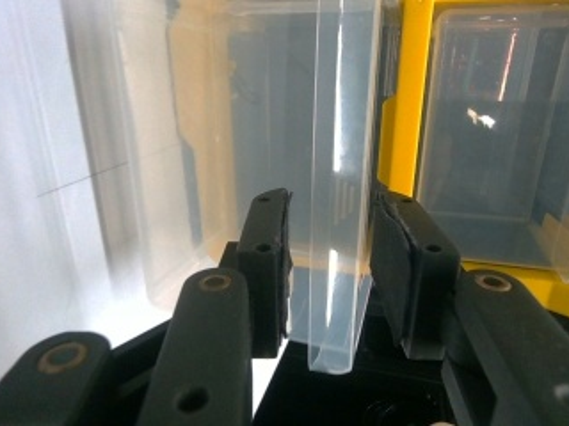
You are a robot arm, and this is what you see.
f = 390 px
### what depth is the point at 0,375 at
A rough figure will do.
around 5 inches

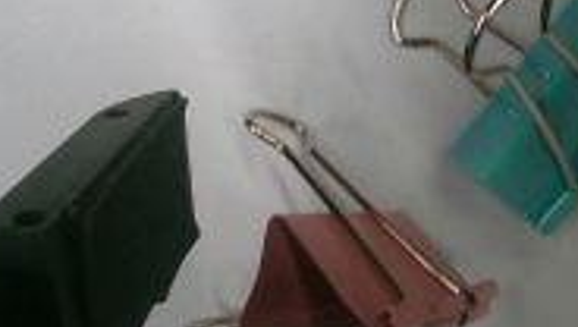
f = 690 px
### what depth is the point at 130,14 at
A rough figure will do.
around 6 inches

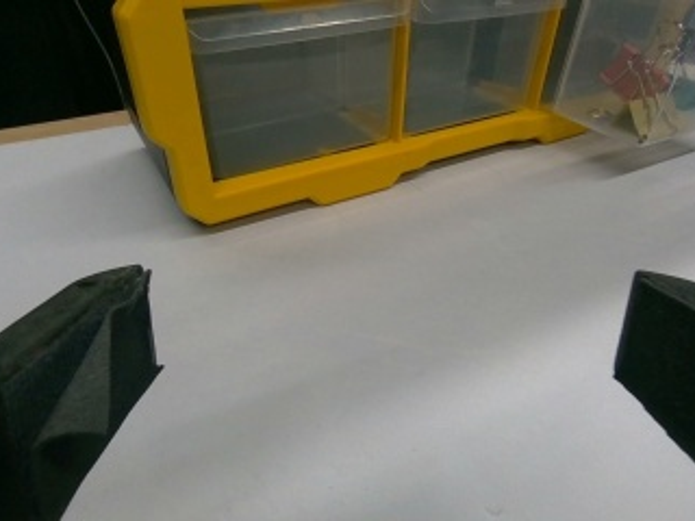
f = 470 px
### what depth is the point at 196,122 at
A rough figure will do.
around 8 inches

